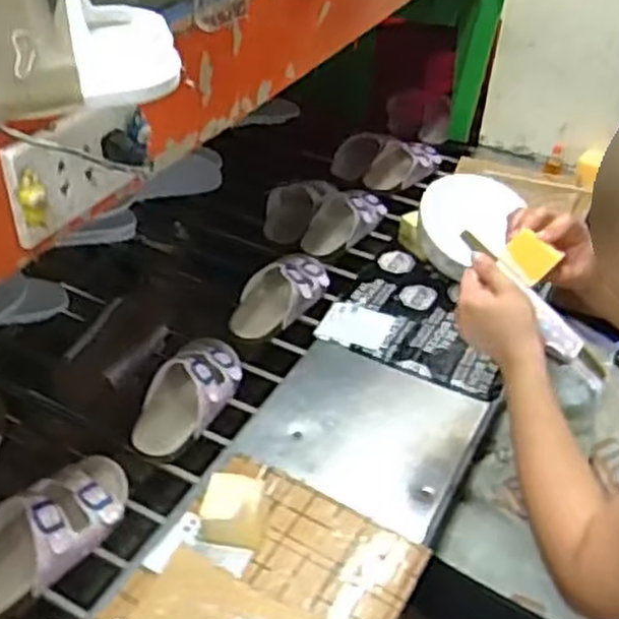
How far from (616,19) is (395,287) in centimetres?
60.5

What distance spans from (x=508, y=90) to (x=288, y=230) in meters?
0.510

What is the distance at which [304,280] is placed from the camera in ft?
3.788

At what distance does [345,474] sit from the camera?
87.9cm

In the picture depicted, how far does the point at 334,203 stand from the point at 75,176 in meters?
0.824

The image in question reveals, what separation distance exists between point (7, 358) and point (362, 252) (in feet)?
2.851

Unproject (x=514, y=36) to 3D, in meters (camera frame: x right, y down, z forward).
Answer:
(0.366, -0.488, 1.406)

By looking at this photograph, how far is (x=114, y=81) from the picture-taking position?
1.565 ft

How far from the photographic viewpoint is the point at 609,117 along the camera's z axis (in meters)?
1.389

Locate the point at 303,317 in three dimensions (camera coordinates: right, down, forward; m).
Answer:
(-0.009, 0.012, 1.132)

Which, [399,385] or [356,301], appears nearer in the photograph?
[399,385]

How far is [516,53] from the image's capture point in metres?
1.418

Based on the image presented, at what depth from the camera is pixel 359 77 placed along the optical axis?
1629mm

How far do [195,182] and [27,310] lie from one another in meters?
0.454

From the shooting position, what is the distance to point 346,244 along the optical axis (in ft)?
4.252

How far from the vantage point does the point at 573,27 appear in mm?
1347

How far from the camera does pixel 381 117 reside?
1.659m

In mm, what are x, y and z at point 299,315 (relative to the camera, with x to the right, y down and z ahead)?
(-15, 9, 1136)

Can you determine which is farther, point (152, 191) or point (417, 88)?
point (417, 88)

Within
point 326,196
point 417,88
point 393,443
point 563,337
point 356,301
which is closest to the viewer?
point 563,337

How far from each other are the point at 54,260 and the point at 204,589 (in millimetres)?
1502

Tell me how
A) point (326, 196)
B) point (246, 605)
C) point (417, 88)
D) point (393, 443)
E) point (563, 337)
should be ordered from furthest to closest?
point (417, 88) > point (326, 196) > point (393, 443) > point (563, 337) > point (246, 605)

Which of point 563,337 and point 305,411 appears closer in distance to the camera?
point 563,337
